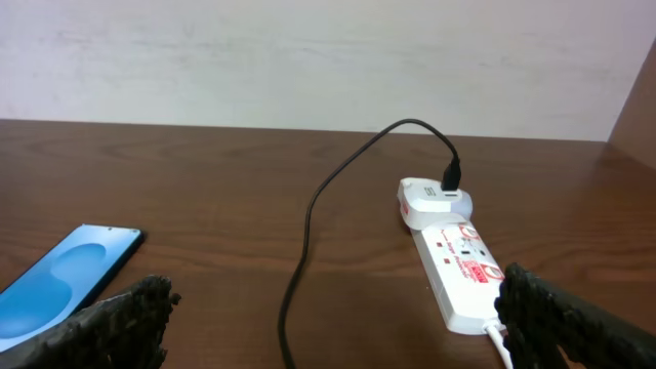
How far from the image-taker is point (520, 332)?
8.5cm

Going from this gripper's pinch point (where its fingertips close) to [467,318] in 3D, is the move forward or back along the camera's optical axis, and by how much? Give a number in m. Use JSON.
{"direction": "forward", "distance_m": 0.169}

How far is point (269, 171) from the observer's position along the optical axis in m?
0.491

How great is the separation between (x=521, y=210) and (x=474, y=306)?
0.711 ft

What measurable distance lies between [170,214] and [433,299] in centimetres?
30.7

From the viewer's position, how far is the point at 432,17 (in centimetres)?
52.5

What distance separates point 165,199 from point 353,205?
0.240 metres

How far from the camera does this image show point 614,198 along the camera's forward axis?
461 millimetres

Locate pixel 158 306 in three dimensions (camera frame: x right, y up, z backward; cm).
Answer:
(-4.4, -3.3, -8.8)

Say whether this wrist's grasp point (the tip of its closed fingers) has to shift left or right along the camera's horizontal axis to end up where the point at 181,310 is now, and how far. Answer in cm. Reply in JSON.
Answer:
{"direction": "left", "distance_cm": 12.3}

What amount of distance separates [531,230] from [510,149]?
24.2 centimetres

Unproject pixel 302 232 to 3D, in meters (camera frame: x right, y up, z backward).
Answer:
(-0.025, -0.055, -0.377)

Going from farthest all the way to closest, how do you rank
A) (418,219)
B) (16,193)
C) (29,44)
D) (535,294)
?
(29,44) > (16,193) > (418,219) > (535,294)

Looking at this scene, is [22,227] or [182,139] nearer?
[22,227]

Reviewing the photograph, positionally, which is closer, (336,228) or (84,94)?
(336,228)

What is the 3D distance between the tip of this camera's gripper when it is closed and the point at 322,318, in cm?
20.5

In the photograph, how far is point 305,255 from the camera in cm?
34.3

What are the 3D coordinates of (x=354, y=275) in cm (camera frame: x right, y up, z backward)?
(2.9, -9.0, -32.5)

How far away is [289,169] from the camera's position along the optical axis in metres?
0.499

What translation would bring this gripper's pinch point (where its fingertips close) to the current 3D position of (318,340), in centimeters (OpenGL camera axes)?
(-0.5, -9.1, -17.0)

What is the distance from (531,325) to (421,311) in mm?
228

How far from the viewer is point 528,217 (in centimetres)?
41.3

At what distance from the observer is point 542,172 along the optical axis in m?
0.516

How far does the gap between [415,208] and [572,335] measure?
0.275 m

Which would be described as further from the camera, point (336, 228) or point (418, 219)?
point (336, 228)

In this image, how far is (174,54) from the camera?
1.796 feet

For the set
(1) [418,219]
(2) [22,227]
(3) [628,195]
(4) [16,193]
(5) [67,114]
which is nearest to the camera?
(1) [418,219]
